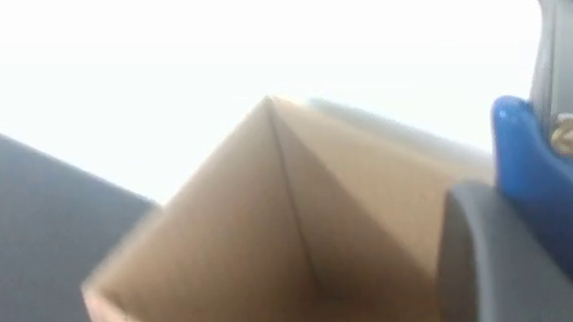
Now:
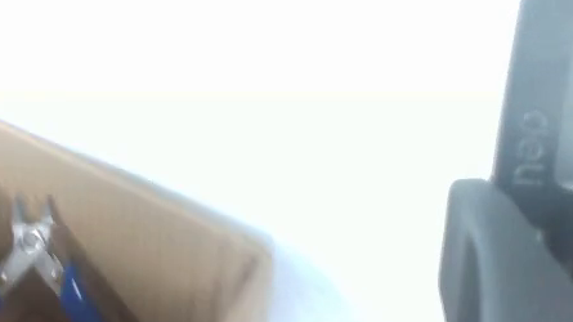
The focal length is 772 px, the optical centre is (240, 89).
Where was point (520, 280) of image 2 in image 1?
on the gripper
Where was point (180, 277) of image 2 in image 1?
out of view
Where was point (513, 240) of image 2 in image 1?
on the gripper
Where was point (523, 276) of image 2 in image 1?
on the gripper
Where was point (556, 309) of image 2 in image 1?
on the gripper
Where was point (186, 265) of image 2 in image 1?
out of view
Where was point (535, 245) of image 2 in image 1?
on the gripper
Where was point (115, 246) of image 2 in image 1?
out of view
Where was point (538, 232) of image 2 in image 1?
on the gripper
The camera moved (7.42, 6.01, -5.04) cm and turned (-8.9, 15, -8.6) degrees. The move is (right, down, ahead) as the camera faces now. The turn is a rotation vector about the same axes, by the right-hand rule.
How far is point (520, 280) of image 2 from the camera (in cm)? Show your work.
Match in image 1: it moves with the camera, so can't triangulate
Depth by eye: about 8.4 cm
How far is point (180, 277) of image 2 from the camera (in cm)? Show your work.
Match in image 1: out of view, so can't triangulate
Depth by eye: about 37.3 cm
